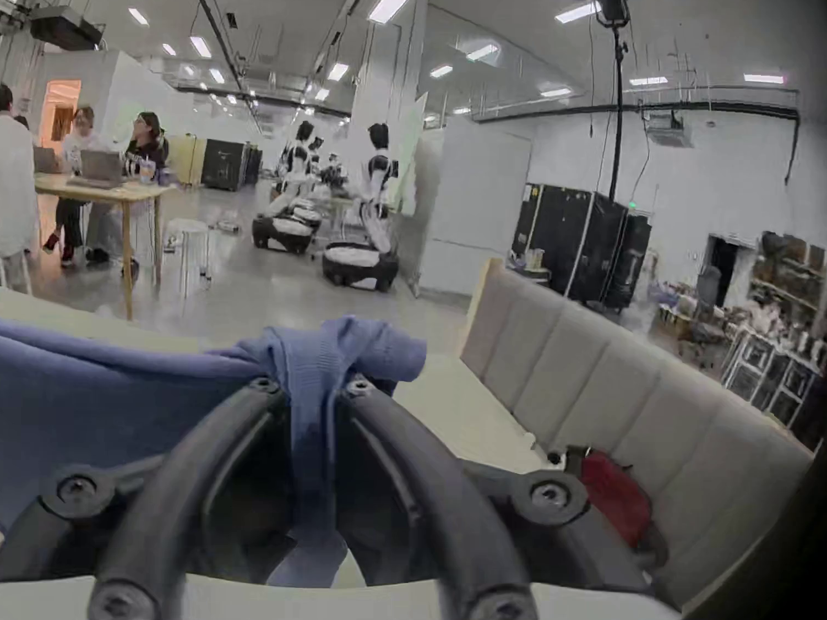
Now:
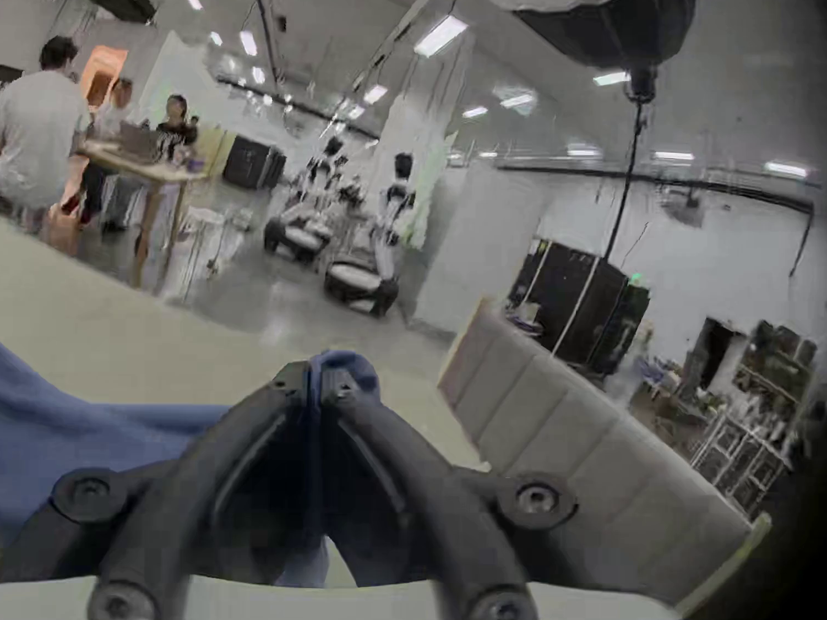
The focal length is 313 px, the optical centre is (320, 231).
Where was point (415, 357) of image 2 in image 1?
[431, 329]
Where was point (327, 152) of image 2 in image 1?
[300, 137]
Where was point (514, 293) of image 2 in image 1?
[516, 242]
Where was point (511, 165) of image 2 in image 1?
[488, 117]
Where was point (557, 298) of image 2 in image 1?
[559, 240]
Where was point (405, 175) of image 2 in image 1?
[383, 145]
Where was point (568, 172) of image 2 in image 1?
[547, 114]
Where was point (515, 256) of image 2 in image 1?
[510, 206]
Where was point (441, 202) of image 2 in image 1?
[425, 166]
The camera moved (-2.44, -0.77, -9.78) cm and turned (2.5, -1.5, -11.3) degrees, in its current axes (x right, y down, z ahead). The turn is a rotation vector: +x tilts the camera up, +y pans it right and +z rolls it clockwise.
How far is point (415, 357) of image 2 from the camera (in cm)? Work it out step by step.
Same point in image 1: (431, 329)
Lens distortion: too large to triangulate
Estimated depth ~ 235.0 cm
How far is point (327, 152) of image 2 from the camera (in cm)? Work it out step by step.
Same point in image 1: (300, 137)
Lens distortion: small
Without the rotation = (300, 137) rotated by (-2.5, 1.5, 11.3) degrees = (326, 150)
Shift in y = 150 - 152 = -2 px, too small to triangulate
Estimated depth ~ 365.7 cm
